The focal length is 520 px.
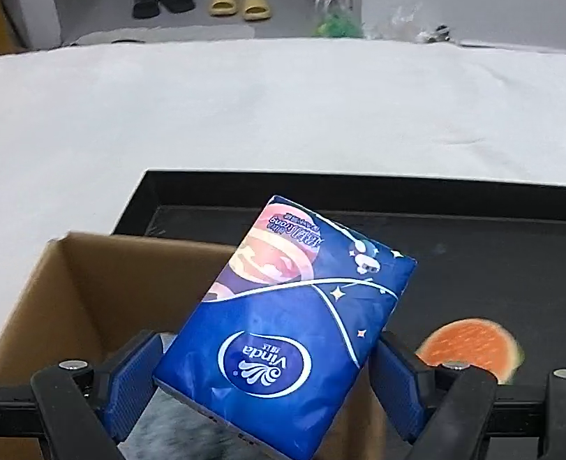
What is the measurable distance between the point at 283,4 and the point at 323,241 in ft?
6.46

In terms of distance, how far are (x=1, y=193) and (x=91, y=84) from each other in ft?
0.68

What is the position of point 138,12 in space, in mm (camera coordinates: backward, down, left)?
(-1891, -862, 571)

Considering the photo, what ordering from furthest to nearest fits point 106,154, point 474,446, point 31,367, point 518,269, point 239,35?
1. point 239,35
2. point 106,154
3. point 518,269
4. point 31,367
5. point 474,446

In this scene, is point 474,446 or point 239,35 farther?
point 239,35

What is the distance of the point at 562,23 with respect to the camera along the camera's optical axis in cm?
138.8

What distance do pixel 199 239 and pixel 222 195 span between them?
0.121 ft

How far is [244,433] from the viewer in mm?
115

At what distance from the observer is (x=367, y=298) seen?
0.13m

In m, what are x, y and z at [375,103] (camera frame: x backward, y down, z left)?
(-0.511, -0.127, -0.094)

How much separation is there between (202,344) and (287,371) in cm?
2.2

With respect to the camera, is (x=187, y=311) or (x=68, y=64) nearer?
(x=187, y=311)

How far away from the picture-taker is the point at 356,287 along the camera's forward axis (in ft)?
0.43

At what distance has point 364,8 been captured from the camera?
4.699ft

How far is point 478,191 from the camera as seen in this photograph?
34.8 cm

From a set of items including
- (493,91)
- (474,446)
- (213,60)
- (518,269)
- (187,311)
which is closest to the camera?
(474,446)

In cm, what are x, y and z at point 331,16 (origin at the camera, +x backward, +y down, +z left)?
(-142.6, -62.0, -14.5)

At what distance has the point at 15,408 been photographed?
0.08m

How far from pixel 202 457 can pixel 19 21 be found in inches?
68.45

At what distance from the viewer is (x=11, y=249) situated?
37.1 centimetres

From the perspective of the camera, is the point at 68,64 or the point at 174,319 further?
the point at 68,64

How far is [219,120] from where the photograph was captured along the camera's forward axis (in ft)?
1.63

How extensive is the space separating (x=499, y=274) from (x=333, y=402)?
0.812 feet
